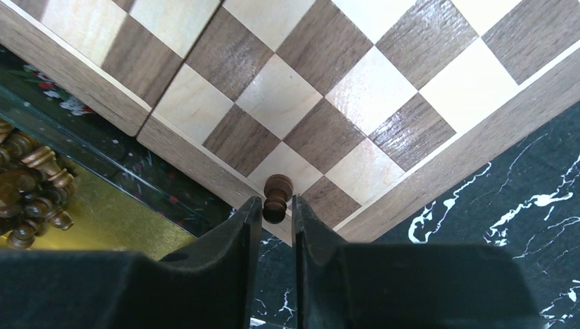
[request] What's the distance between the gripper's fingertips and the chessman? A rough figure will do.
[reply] The gap between the jaw tips and the chessman is about 6 in.
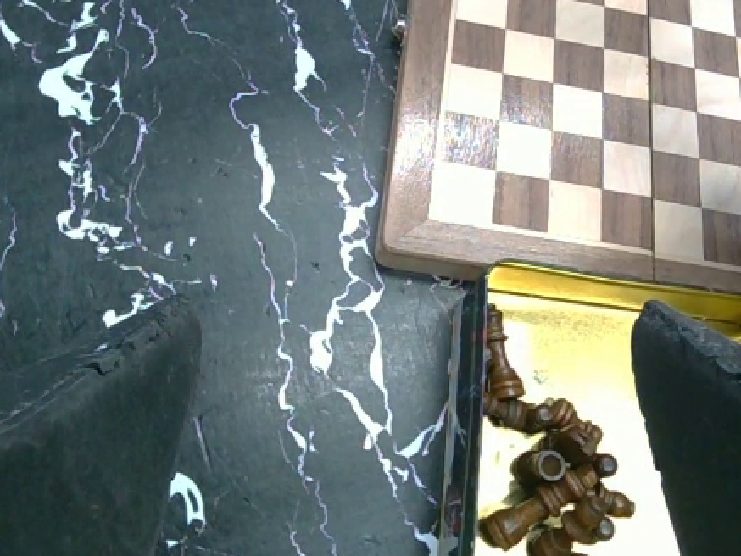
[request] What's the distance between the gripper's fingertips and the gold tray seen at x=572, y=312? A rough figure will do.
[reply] The gap between the jaw tips and the gold tray is about 10 in.
